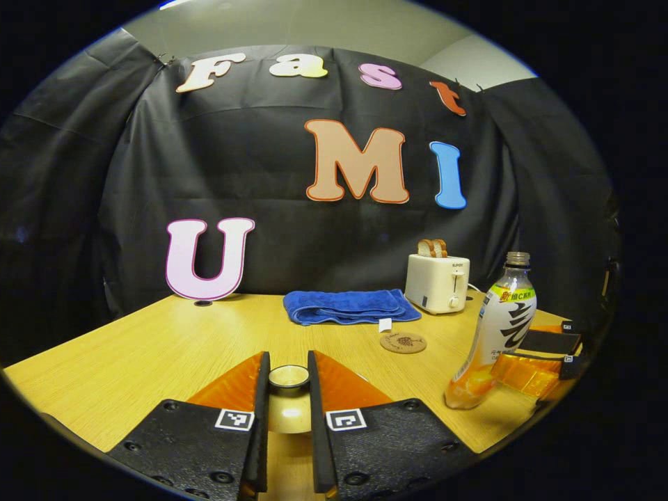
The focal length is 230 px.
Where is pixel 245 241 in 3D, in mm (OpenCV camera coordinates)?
(-271, -32, 651)

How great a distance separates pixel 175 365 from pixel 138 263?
1.736 feet

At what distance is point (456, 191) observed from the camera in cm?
72.7

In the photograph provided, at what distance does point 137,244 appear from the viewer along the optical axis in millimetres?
515

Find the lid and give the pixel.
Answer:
(288,376)

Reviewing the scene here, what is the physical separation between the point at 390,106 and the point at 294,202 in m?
0.592

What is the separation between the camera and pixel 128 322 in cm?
31.1

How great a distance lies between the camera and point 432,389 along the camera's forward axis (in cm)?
21.1

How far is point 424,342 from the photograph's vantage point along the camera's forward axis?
354mm

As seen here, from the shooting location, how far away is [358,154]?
66.5 centimetres

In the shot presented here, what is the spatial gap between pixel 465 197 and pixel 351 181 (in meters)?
0.468

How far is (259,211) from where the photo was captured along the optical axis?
65.0 centimetres

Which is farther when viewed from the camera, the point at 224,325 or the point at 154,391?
the point at 224,325

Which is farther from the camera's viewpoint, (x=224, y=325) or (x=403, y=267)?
(x=403, y=267)

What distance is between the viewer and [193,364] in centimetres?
23.8

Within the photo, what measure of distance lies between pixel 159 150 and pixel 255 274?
63.7 centimetres

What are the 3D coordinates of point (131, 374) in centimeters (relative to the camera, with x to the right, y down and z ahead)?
(-25.9, 19.4, 15.8)

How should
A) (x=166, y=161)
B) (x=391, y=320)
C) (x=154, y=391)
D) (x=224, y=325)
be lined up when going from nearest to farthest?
(x=154, y=391)
(x=224, y=325)
(x=391, y=320)
(x=166, y=161)

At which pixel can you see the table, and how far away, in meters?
(152,348), 0.244 meters
